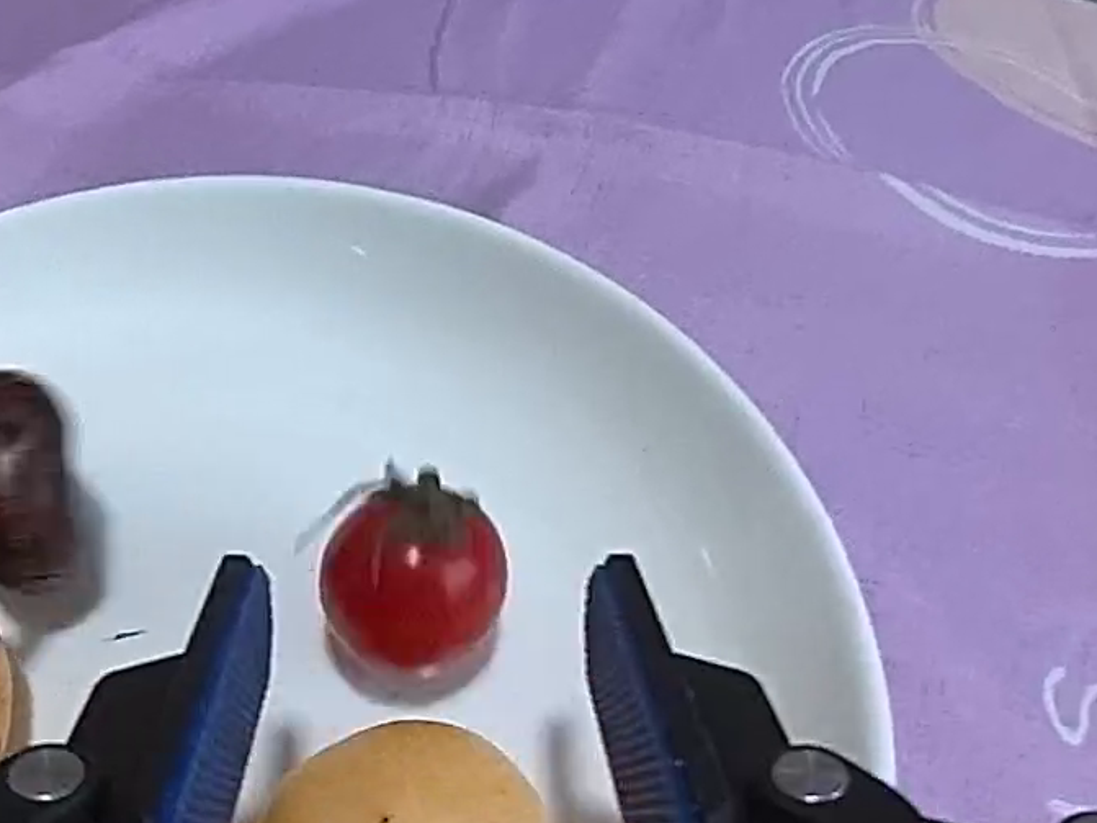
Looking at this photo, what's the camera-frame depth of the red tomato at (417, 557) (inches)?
6.0 in

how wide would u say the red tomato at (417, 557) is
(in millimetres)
30 mm

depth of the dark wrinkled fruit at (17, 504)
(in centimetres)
16.7 cm

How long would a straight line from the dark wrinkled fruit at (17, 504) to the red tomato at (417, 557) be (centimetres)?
7.3 cm

